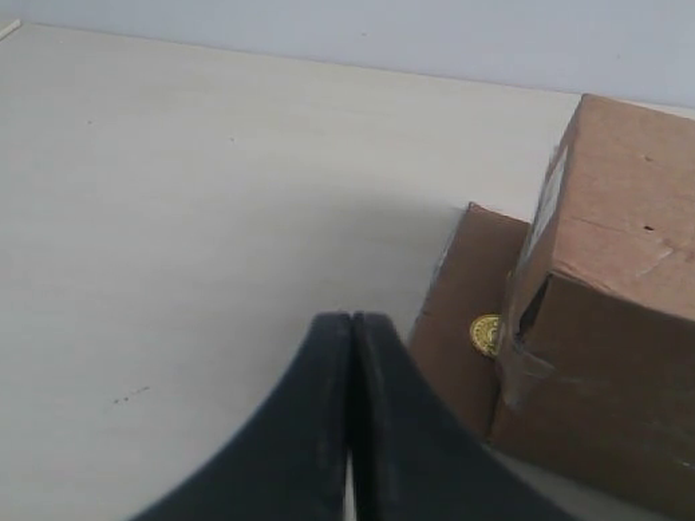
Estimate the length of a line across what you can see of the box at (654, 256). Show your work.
Real span ≈ 21.6 cm
Endpoints: (634, 501), (666, 114)
Span in the image = √((666 − 634)² + (501 − 114)²) = 388 px
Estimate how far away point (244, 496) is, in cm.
6.4
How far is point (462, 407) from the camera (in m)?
0.338
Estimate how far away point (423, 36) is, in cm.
66.7
